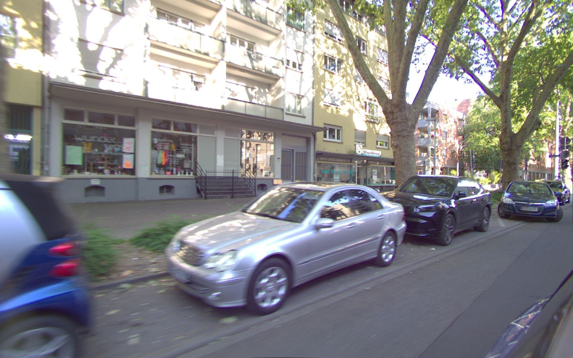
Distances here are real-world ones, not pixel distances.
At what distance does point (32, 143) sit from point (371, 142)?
24143 millimetres

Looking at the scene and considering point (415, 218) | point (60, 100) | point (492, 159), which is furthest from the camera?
point (492, 159)

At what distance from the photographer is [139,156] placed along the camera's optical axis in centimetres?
1462

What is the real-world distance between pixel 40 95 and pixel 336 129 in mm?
19041

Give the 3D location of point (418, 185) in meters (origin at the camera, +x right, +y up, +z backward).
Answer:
(3.78, -0.26, -8.26)

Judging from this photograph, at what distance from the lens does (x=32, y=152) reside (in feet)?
40.5

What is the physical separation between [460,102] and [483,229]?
8009 cm

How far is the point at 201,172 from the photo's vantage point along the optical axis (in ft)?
55.0

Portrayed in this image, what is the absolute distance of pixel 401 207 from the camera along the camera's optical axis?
18.5ft

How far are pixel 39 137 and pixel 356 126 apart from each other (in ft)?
71.4

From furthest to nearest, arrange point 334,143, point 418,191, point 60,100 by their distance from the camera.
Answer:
point 334,143
point 60,100
point 418,191

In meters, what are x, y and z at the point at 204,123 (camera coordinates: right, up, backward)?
(-4.46, 2.85, -16.83)

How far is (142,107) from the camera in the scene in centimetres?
1468

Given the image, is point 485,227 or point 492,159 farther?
point 492,159

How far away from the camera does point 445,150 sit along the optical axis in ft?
171

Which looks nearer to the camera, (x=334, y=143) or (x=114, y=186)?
(x=114, y=186)

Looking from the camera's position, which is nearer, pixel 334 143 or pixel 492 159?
pixel 334 143

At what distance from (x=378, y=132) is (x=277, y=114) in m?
13.2

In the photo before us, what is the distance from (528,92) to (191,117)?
23.7m

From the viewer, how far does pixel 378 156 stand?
26862mm

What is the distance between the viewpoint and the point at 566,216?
462 inches

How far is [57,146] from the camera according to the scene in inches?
500

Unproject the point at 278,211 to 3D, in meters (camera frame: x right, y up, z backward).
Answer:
(-0.08, -0.64, -5.42)
